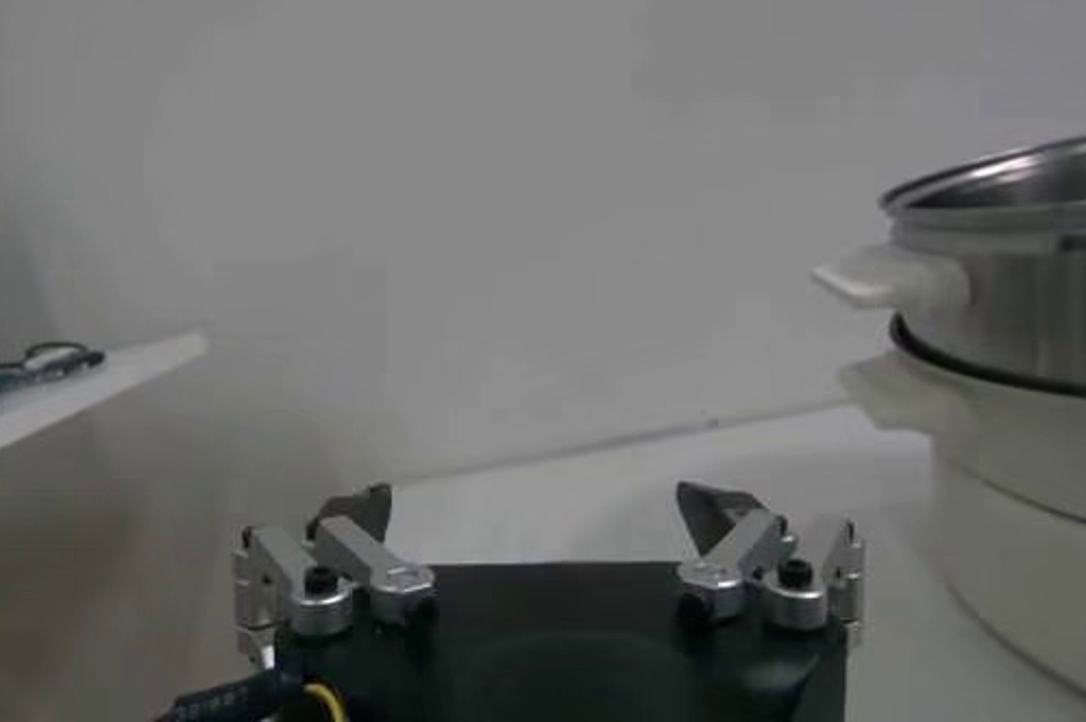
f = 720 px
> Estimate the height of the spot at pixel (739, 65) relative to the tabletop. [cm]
32.5 cm.
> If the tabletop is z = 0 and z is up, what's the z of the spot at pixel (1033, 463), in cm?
11.5 cm.
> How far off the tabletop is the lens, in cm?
27.2 cm.
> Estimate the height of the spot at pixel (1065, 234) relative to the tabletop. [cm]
21.1 cm.
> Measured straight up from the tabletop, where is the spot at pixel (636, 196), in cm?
23.3 cm.
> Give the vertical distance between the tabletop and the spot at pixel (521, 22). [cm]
40.6 cm.
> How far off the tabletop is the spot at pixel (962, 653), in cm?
0.0 cm.
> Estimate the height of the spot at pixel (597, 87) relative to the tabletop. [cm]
33.5 cm.
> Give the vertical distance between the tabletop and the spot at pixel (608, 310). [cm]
13.2 cm.
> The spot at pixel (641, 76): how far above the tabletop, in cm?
33.5 cm.
